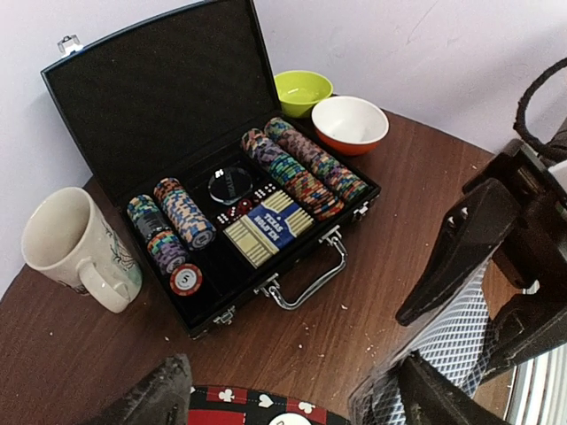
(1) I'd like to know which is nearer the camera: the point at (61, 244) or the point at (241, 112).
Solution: point at (61, 244)
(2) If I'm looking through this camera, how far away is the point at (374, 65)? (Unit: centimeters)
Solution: 52.6
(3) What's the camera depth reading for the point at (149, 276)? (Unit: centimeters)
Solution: 34.1
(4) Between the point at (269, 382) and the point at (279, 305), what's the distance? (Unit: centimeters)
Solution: 8.7
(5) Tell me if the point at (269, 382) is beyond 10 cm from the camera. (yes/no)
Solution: yes
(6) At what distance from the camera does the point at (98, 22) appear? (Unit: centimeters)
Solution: 32.4
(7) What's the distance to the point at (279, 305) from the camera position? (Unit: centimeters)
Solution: 32.8
